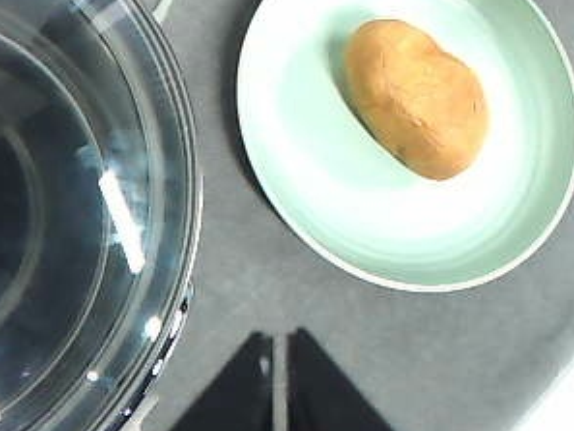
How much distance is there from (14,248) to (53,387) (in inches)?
2.97

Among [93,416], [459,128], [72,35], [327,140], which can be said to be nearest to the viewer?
[93,416]

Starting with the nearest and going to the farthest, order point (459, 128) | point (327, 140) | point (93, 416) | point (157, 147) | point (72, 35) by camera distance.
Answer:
point (93, 416) < point (157, 147) < point (72, 35) < point (459, 128) < point (327, 140)

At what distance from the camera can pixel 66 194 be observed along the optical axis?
396mm

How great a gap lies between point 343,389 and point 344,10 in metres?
0.413

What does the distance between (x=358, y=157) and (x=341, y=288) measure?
0.073 meters

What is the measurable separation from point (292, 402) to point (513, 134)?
43.3 centimetres

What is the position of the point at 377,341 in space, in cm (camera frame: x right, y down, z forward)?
(4.9, 6.7, 47.6)

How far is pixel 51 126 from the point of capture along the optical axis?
396 millimetres

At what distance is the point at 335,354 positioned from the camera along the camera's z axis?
46.8cm

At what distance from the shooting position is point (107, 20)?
0.327 metres

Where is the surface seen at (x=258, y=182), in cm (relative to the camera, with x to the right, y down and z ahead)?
(-1.6, -1.8, 47.2)

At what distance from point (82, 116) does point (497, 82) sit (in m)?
0.252

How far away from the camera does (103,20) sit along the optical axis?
0.328 metres

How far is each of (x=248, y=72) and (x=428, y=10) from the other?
0.124m

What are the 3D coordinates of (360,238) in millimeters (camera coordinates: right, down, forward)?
(40, 12, 477)

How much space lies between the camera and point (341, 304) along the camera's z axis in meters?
0.474

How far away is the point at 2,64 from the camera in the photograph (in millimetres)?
394

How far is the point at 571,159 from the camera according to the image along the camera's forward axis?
503mm

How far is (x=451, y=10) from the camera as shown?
1.688 ft

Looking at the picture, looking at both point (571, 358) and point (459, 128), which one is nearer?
point (459, 128)

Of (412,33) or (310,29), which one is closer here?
(412,33)

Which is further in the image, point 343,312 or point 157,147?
point 343,312
